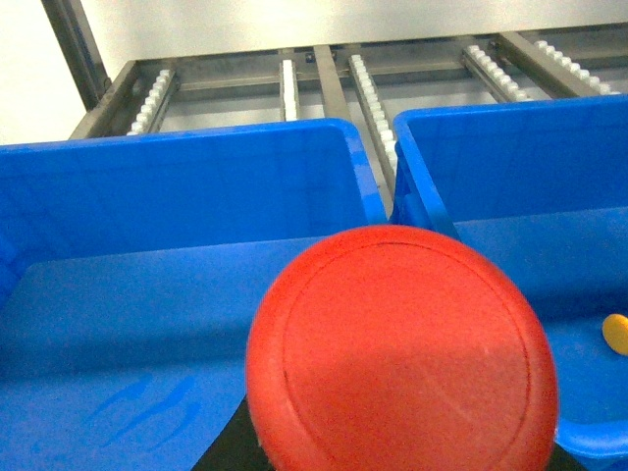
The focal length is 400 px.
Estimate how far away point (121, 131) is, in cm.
79.7
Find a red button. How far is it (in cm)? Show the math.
Pixel: (401, 347)
Opposite edges: (247, 348), (549, 348)
Apparent size = 549 - 247 = 302 px
True size ≈ 5.2 cm
Depth = focal length × true size / apparent size = 400 × 5.2 / 302 = 6.9 cm
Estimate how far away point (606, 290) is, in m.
0.437
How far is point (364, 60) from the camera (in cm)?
94.9
